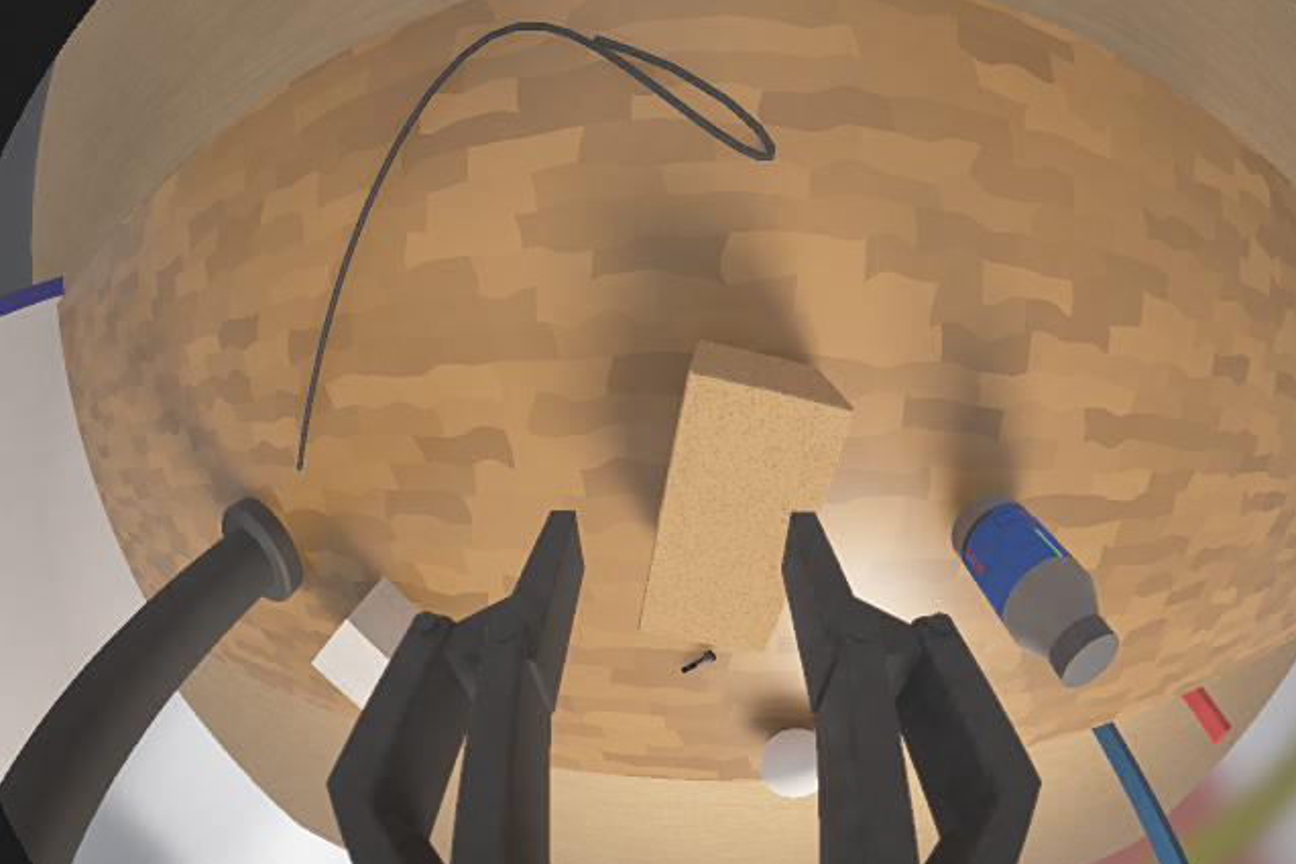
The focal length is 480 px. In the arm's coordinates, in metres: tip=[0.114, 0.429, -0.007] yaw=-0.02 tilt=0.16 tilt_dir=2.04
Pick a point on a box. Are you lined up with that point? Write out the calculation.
Box: pixel (739, 492)
Spot straight below the gripper: (696, 455)
Gap right in the image ≈ 0.014 m
Gap up in the image ≈ -0.013 m
Image right, in the arm's axes = (cos(yaw), sin(yaw)) = (cos(-0.02), sin(-0.02)) = (1.000, -0.020)
Image up, in the arm's axes = (-sin(yaw), cos(yaw)) = (0.020, 1.000)
Move = gap right · image right + gap up · image up = 0.014 · (1.000, -0.020) + (-0.013) · (0.020, 1.000) = (0.014, -0.013) m
Target = tip + move = (0.114, 0.429) + (0.014, -0.013) = (0.128, 0.416) m
Length of the move = √(0.014² + (-0.013)²) = 0.019 m
Lined up (within 0.02 m)? 0.019 < 0.02, so yes
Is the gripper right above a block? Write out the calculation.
Block: pixel (367, 641)
Spot straight below the gripper: (696, 455)
Gap right in the image ≈ -0.205 m
Gap up in the image ≈ -0.138 m
Image right, in the arm's axes = (cos(yaw), sin(yaw)) = (cos(-0.02), sin(-0.02)) = (1.000, -0.020)
Image up, in the arm's axes = (-sin(yaw), cos(yaw)) = (0.020, 1.000)
Move = gap right · image right + gap up · image up = -0.205 · (1.000, -0.020) + (-0.138) · (0.020, 1.000) = (-0.208, -0.134) m
Target = tip + move = (0.114, 0.429) + (-0.208, -0.134) = (-0.094, 0.295) m
Length of the move = √((-0.208)² + (-0.134)²) = 0.247 m
Lined up (within 0.02 m)? 0.247 ≥ 0.02, so no
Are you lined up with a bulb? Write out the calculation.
Bulb: pixel (790, 763)
Spot straight below the gripper: (696, 455)
Gap right in the image ≈ 0.065 m
Gap up in the image ≈ -0.225 m
Image right, in the arm's axes = (cos(yaw), sin(yaw)) = (cos(-0.02), sin(-0.02)) = (1.000, -0.020)
Image up, in the arm's axes = (-sin(yaw), cos(yaw)) = (0.020, 1.000)
Move = gap right · image right + gap up · image up = 0.065 · (1.000, -0.020) + (-0.225) · (0.020, 1.000) = (0.060, -0.226) m
Target = tip + move = (0.114, 0.429) + (0.060, -0.226) = (0.174, 0.203) m
Length of the move = √(0.060² + (-0.226)²) = 0.234 m
Lined up (within 0.02 m)? 0.234 ≥ 0.02, so no
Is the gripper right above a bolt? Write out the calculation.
Bolt: pixel (700, 661)
Spot straight below the gripper: (696, 455)
Gap right in the image ≈ 0.002 m
Gap up in the image ≈ -0.160 m
Image right, in the arm's axes = (cos(yaw), sin(yaw)) = (cos(-0.02), sin(-0.02)) = (1.000, -0.020)
Image up, in the arm's axes = (-sin(yaw), cos(yaw)) = (0.020, 1.000)
Move = gap right · image right + gap up · image up = 0.002 · (1.000, -0.020) + (-0.160) · (0.020, 1.000) = (-0.001, -0.160) m
Target = tip + move = (0.114, 0.429) + (-0.001, -0.160) = (0.113, 0.269) m
Length of the move = √((-0.001)² + (-0.160)²) = 0.160 m
Lined up (within 0.02 m)? 0.160 ≥ 0.02, so no
